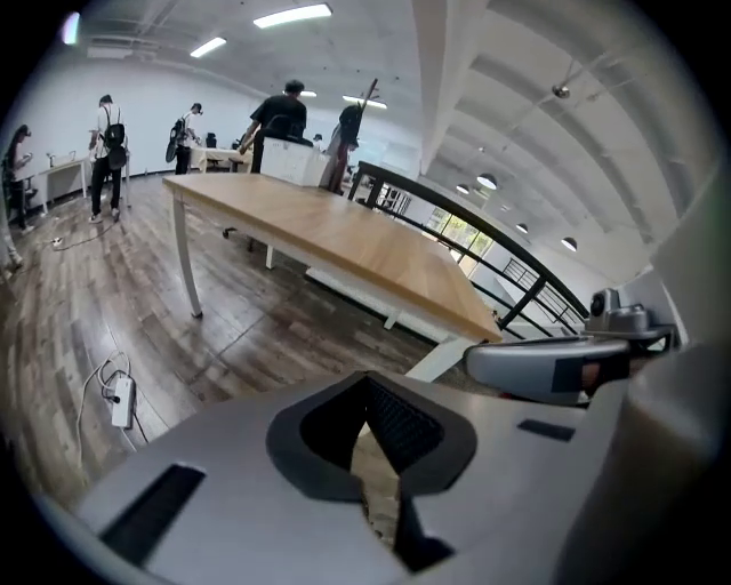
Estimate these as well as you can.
Input: pixel <267, 275> or pixel <292, 157> nearer to camera
[a] pixel <292, 157>
[b] pixel <267, 275>
Output: a
Input: Pixel <396, 226> vs pixel <276, 234>: is the first one farther from the camera?
[a] Yes
[b] No
Output: a
Input: Identify whichever of pixel <419, 359> and pixel <314, 179> lies farther from the camera.
[a] pixel <419, 359>
[b] pixel <314, 179>
Output: a
Input: Is pixel <247, 330> more than 2000 mm from where the picture was taken?
[a] Yes
[b] No
Output: b
Input: Find the real distance, not the image one, between pixel <276, 234> and pixel <419, 359>.
[a] 647 mm
[b] 1269 mm
Output: b
